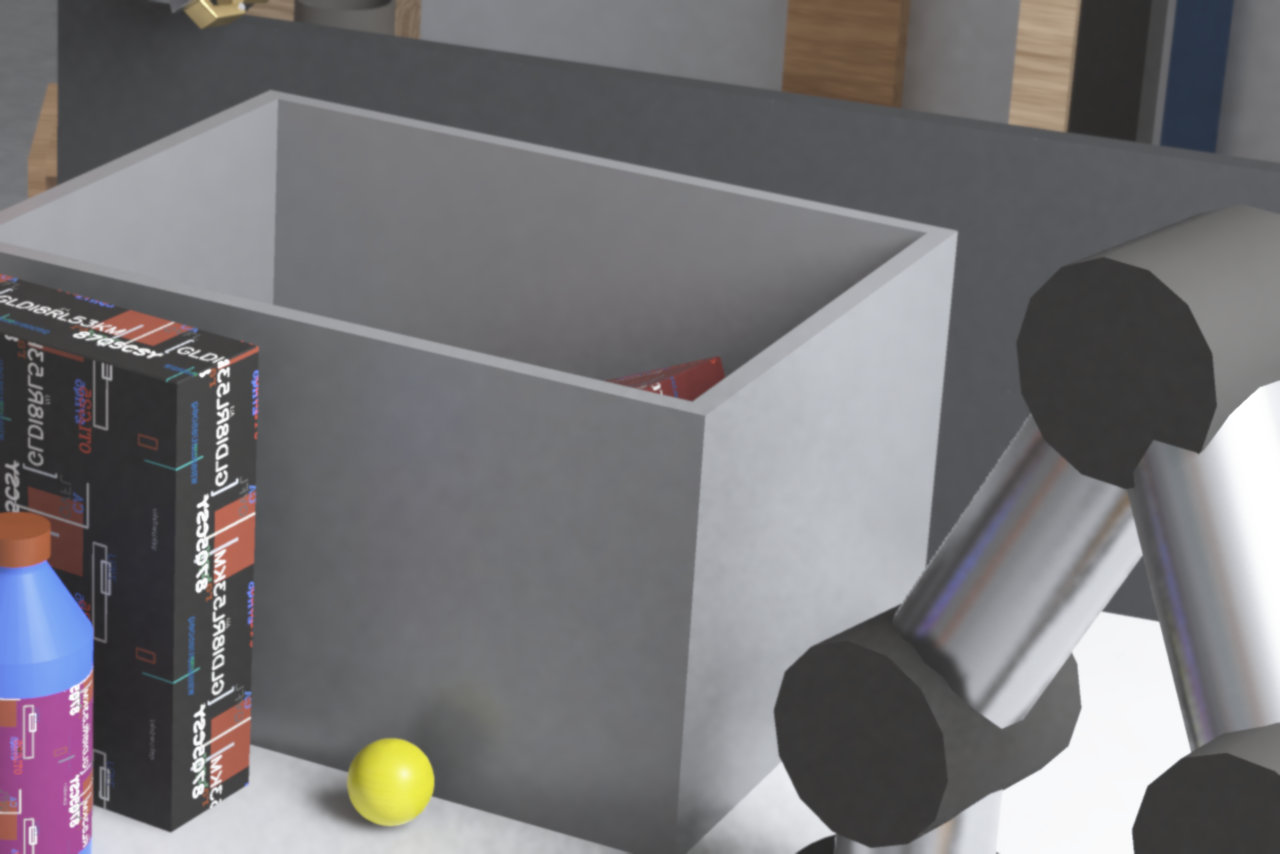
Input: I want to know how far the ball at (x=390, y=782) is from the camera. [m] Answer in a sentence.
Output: The camera sees the ball at (x=390, y=782) at a depth of 1.7m.
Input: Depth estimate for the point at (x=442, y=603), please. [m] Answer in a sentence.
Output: The estimated depth of the point at (x=442, y=603) from the camera is 1.7m.
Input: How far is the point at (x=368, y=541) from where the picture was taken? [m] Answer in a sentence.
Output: The distance between the camera and the point at (x=368, y=541) comes out to 1.7m.
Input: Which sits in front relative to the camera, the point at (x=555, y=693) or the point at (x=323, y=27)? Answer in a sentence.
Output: The point at (x=555, y=693) and the point at (x=323, y=27) differ in depth, and the closer of them is the point at (x=555, y=693).
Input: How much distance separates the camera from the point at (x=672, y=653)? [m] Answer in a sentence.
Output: The camera sees the point at (x=672, y=653) at a depth of 1.6m.
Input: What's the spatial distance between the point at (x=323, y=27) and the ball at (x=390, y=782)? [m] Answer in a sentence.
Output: As the crow flies, the point at (x=323, y=27) to the ball at (x=390, y=782) is 0.8m.
